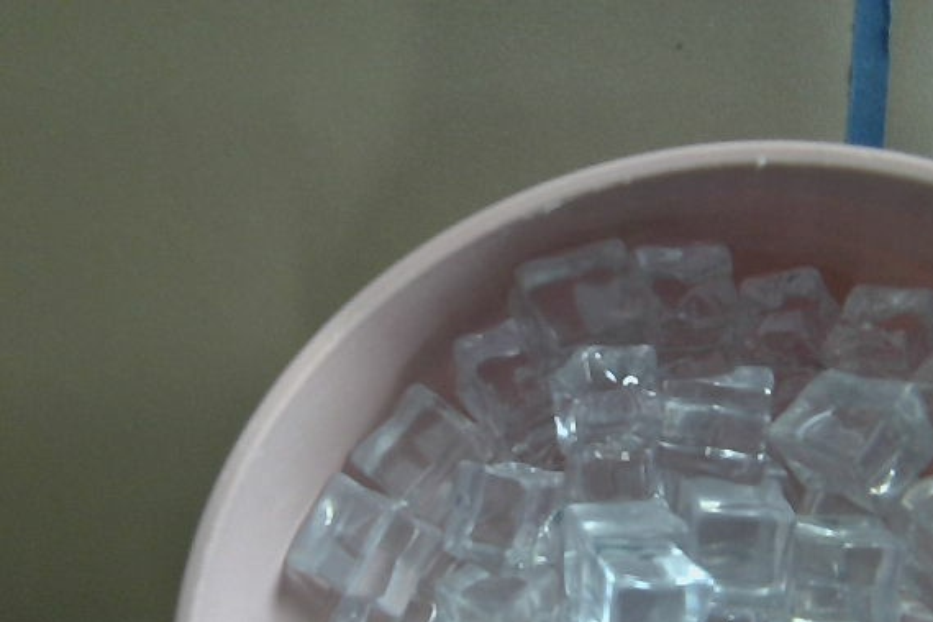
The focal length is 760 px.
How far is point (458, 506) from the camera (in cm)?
17.3
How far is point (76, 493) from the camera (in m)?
0.234
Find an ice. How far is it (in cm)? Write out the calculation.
Location: (855, 435)
Edges: (807, 486), (909, 384)
Size in pixels = √((909 − 807)² + (486 − 384)²) = 144 px
Actual size ≈ 2.9 cm
Depth = focal length × actual size ÷ size in pixels = 760 × 2.9 ÷ 144 = 15.3 cm
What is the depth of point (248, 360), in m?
0.225
